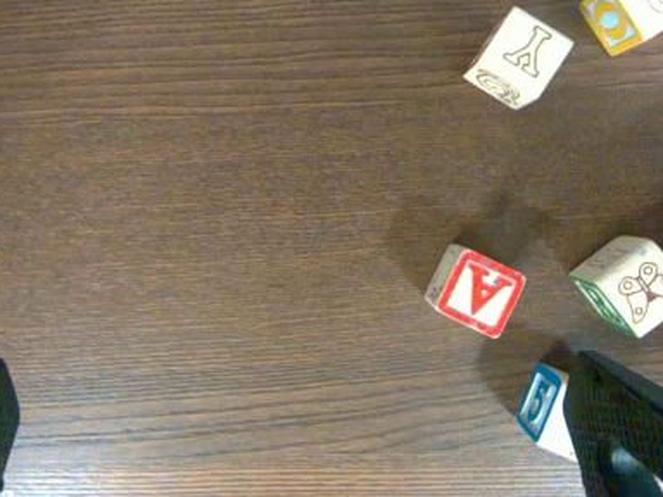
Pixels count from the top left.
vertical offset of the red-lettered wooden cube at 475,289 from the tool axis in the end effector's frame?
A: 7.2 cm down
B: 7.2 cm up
A

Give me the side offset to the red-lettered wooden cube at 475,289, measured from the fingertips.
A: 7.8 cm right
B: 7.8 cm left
A

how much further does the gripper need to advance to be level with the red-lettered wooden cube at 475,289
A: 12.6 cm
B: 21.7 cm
A

